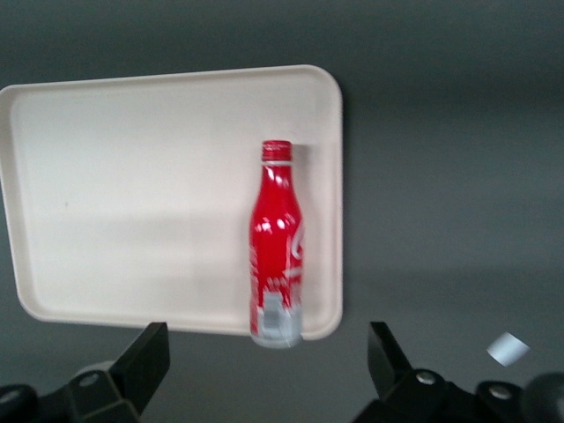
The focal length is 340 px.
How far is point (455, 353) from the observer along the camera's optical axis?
1.116 ft

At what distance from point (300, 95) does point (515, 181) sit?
0.219 m

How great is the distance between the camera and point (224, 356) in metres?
0.380

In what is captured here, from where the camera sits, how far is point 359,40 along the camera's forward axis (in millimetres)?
320

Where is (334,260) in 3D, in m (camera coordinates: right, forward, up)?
(0.050, 0.349, -0.050)

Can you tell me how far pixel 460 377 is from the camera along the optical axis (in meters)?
0.342

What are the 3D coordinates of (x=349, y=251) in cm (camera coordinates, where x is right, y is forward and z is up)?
(6.5, 34.7, -4.0)

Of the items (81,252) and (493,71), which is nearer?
(493,71)

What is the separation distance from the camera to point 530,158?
0.310 metres

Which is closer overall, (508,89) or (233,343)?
(508,89)

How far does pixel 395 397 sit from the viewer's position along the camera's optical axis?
0.273ft

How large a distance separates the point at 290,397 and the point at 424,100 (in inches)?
13.34

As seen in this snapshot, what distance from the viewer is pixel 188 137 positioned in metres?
0.356

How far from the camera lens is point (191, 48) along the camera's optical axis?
1.128 feet

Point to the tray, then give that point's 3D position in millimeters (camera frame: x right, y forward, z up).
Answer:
(132, 194), at (-169, 374, 20)

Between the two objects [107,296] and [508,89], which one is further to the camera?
[107,296]

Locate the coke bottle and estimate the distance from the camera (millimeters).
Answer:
[277,251], 321 millimeters

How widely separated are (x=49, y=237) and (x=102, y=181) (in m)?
0.099

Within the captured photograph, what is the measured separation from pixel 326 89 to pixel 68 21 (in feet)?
0.943
